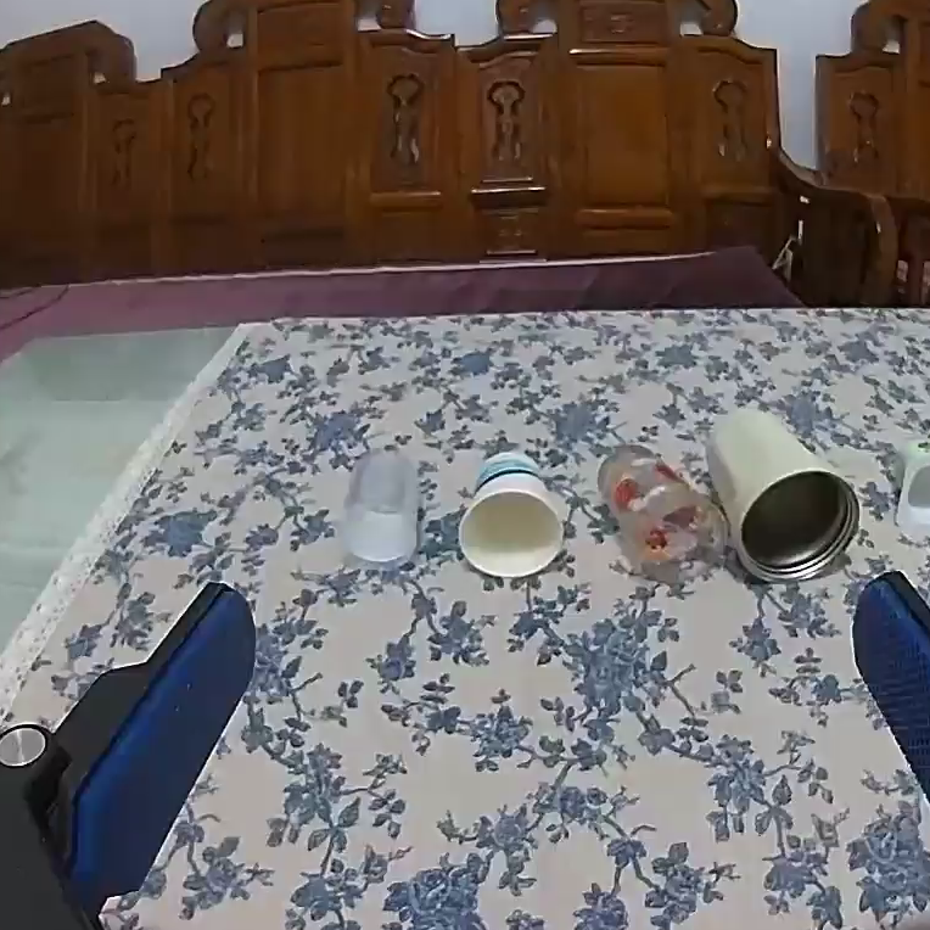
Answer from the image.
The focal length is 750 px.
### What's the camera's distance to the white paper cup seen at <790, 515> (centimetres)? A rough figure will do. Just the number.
53

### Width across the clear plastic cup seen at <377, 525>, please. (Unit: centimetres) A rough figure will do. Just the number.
5

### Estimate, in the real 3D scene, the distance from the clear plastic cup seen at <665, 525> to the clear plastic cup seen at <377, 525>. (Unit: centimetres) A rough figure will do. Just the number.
21

